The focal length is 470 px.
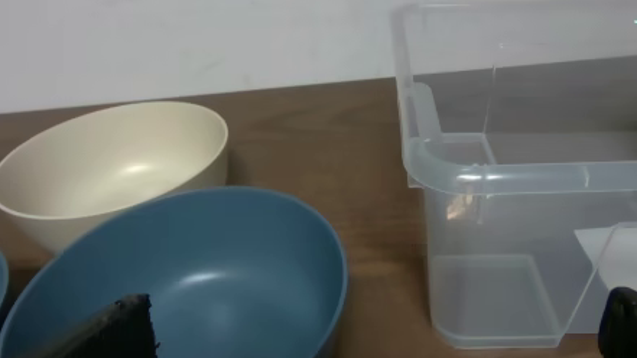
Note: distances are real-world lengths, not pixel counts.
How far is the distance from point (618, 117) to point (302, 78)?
0.36 meters

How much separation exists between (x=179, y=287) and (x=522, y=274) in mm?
216

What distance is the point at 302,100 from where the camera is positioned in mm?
560

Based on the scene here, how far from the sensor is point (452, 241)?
8.14 inches

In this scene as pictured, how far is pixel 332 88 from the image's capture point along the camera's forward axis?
1.907ft

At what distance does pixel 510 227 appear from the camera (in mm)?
197

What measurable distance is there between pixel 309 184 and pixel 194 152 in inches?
4.17

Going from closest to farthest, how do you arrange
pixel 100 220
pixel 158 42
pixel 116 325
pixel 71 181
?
pixel 116 325 → pixel 100 220 → pixel 71 181 → pixel 158 42

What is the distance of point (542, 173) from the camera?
7.33 inches

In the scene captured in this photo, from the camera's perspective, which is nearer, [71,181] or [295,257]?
[295,257]

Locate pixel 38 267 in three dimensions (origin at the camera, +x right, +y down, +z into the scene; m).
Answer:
(-0.199, 0.063, 0.361)

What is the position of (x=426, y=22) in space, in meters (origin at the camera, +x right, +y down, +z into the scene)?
(0.088, -0.128, 0.368)

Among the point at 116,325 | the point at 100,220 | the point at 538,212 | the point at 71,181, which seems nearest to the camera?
the point at 116,325

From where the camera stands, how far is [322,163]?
1.453ft

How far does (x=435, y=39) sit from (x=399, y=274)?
0.635ft

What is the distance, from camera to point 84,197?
421 millimetres

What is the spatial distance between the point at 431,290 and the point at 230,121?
33.7 centimetres

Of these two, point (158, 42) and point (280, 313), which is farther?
point (158, 42)

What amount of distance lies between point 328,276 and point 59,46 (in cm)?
46.2

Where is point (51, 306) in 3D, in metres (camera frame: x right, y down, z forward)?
(-0.138, 0.066, 0.262)

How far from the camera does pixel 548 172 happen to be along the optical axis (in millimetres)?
186

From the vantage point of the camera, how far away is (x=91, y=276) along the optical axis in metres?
0.29
